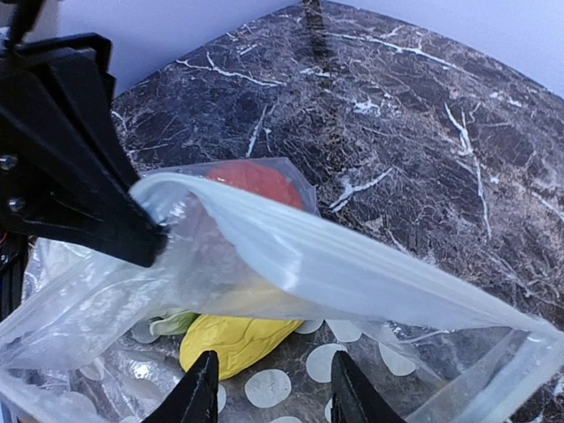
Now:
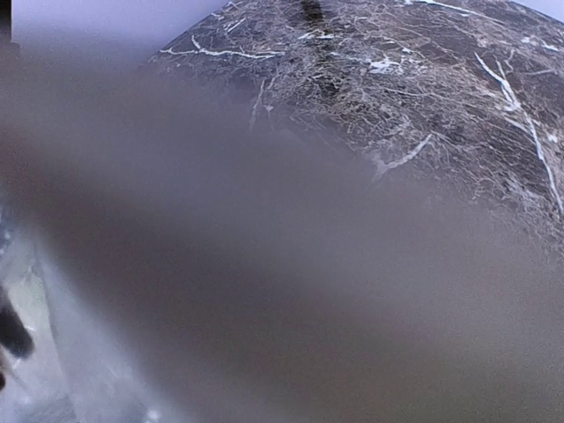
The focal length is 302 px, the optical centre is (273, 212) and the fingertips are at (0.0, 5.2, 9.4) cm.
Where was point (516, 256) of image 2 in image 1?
[444, 266]
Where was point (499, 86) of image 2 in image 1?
[458, 134]
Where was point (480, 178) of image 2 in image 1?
[425, 205]
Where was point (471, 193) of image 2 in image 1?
[415, 216]
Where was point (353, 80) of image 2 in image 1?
[339, 117]
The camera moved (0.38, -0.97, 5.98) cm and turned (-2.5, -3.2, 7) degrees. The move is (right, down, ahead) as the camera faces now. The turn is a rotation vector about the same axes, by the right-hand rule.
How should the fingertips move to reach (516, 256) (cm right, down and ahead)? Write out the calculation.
In image 1: (444, 266)
Lens distortion: too large to triangulate
Depth by eye ≈ 13.0 cm
Right of the camera ≈ 13.6 cm
Down from the camera ≈ 2.5 cm
Offset = (right, down, depth) − fingertips = (13.6, 2.5, 13.0) − (0.0, 5.2, 9.4) = (13.6, -2.7, 3.6) cm
Is that point where the fingertips would close? no
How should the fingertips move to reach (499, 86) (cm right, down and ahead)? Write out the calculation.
In image 1: (458, 134)
Lens distortion: too large to triangulate
Depth by eye ≈ 18.5 cm
Right of the camera ≈ 18.5 cm
Down from the camera ≈ -10.3 cm
Offset = (right, down, depth) − fingertips = (18.5, -10.3, 18.5) − (0.0, 5.2, 9.4) = (18.5, -15.5, 9.1) cm
Is that point where the fingertips would close? no
